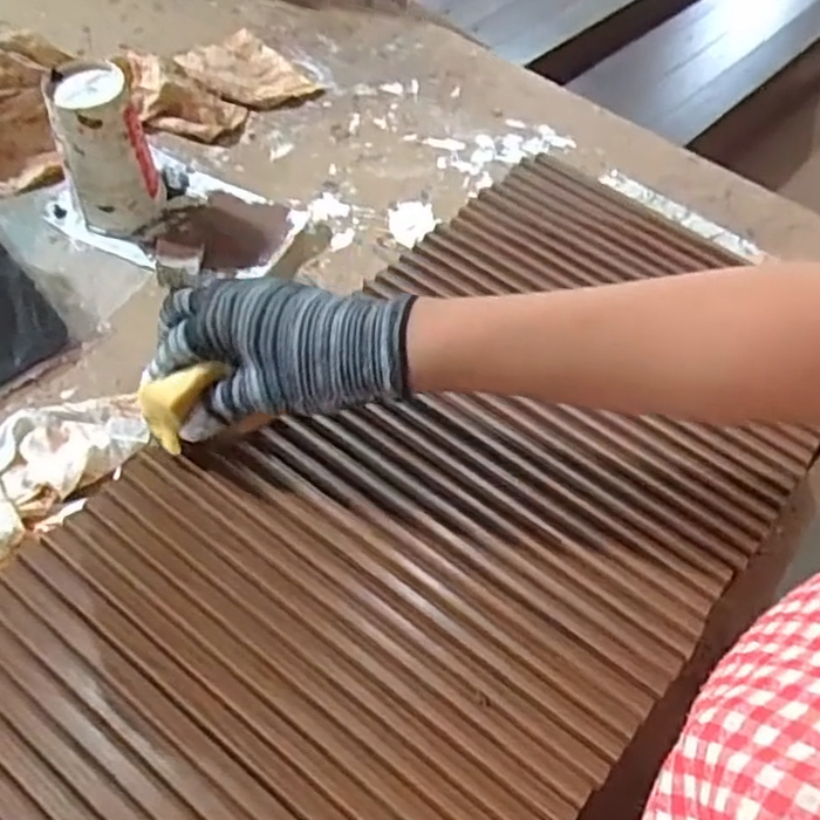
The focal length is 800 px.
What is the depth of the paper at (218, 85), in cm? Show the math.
Edge pixels: (139, 118), (322, 87)
Actual size ≈ 18.7 cm
Size in the image = √((322 − 139)² + (118 − 87)²) = 186 px
Depth = focal length × actual size ÷ size in the image = 800 × 18.7 ÷ 186 = 80.4 cm
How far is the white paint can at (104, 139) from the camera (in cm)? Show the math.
Edge pixels: (73, 63), (135, 238)
Actual size ≈ 15.4 cm
Size in the image = √((135 − 73)² + (238 − 63)²) = 186 px
Depth = focal length × actual size ÷ size in the image = 800 × 15.4 ÷ 186 = 66.2 cm
